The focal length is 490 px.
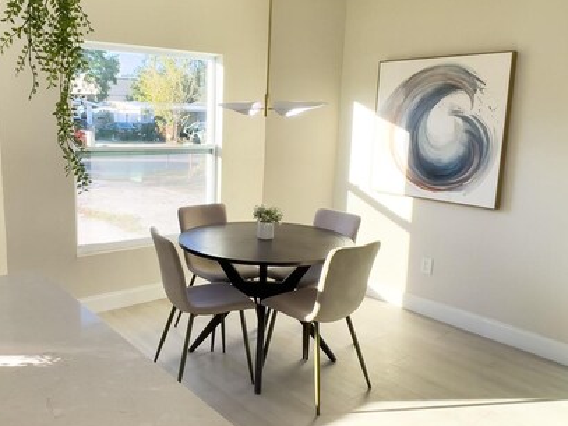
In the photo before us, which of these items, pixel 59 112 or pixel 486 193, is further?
pixel 486 193

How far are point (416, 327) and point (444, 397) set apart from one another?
95cm

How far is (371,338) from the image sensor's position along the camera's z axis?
3.51 m

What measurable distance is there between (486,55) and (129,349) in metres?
3.16

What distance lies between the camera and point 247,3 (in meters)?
4.09

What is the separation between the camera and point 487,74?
345cm

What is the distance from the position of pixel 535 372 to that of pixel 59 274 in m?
3.19

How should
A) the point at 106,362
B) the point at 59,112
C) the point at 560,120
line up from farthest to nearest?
the point at 560,120 > the point at 106,362 > the point at 59,112

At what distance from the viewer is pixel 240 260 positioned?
8.22ft

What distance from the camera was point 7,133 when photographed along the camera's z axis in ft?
9.69

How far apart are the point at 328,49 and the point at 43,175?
2572mm

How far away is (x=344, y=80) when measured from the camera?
4.32 m

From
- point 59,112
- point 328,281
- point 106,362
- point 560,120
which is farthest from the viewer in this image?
point 560,120

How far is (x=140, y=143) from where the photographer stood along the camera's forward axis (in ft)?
12.1

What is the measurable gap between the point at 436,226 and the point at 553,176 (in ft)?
2.80

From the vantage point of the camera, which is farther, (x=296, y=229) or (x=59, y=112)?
(x=296, y=229)

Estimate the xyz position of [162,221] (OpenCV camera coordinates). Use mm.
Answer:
(-1029, 70, 4002)

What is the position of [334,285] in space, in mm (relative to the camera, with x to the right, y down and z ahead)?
(244, 366, 2511)

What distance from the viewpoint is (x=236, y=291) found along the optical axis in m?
2.88

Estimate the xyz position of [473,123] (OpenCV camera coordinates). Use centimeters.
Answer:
(129, -62, 355)

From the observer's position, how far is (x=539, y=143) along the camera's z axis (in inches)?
131

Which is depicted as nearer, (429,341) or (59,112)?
(59,112)

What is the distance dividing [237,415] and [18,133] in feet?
7.31
